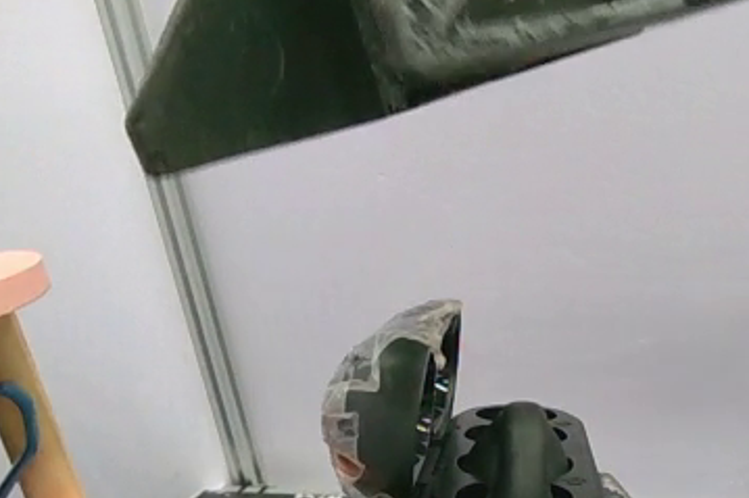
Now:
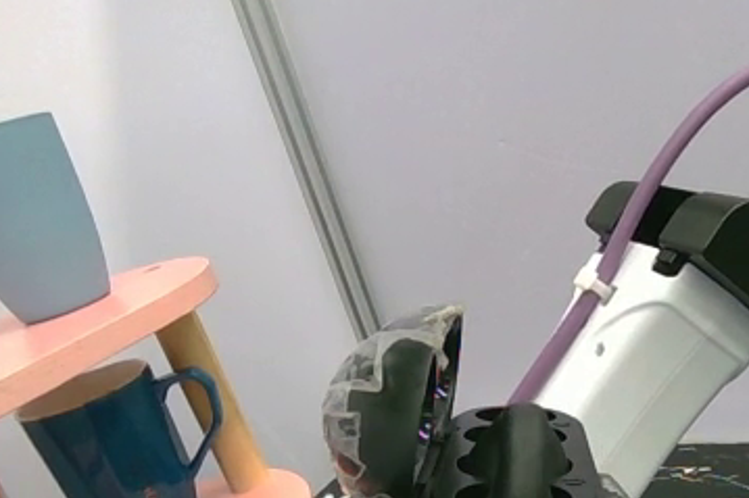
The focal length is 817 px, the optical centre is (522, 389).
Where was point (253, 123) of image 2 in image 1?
[103, 121]
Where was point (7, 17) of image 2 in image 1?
out of view
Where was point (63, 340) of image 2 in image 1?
out of view
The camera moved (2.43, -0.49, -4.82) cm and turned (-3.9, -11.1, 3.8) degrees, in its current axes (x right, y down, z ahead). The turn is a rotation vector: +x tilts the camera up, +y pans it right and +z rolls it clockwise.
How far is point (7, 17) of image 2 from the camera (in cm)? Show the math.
Same point in image 1: out of view, so can't triangulate
Depth by eye ≈ 68.4 cm
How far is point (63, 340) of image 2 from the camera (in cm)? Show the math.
Same point in image 1: out of view, so can't triangulate
Depth by eye ≈ 40.2 cm
